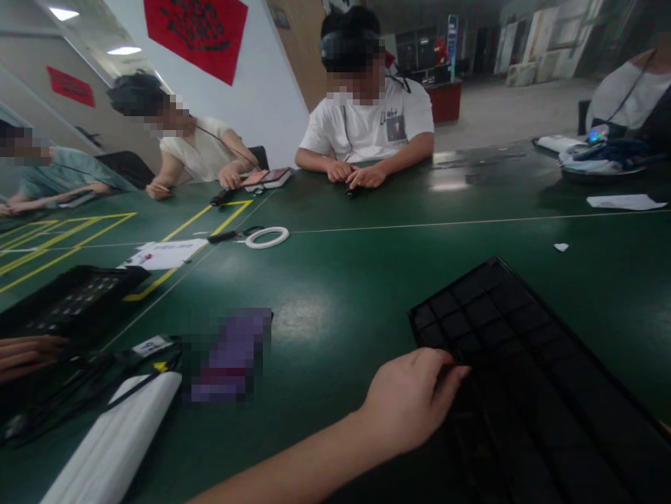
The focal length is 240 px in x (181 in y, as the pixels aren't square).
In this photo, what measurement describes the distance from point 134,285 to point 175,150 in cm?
124.6

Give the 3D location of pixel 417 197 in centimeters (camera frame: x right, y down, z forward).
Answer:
(23.5, -20.4, 65.5)

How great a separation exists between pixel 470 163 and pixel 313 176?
1.980ft

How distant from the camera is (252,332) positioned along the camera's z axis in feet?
1.361

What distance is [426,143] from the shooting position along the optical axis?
874mm

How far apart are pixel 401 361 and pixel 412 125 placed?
41.39 inches

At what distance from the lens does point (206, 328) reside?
437 mm

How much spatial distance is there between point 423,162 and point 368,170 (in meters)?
0.251

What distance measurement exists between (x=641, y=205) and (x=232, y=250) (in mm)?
906

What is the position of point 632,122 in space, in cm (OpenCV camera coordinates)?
(117.1, -68.3, 80.5)

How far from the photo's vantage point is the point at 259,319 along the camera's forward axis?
0.415 metres

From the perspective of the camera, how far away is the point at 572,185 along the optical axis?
514 mm

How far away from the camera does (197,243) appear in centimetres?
74.3

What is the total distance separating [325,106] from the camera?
39.33 inches

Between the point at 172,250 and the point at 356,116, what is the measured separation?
0.923 meters

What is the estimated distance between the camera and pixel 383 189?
0.749m

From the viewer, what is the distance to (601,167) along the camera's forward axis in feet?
1.518

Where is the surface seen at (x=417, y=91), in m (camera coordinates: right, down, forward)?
(0.301, -0.764, 0.859)
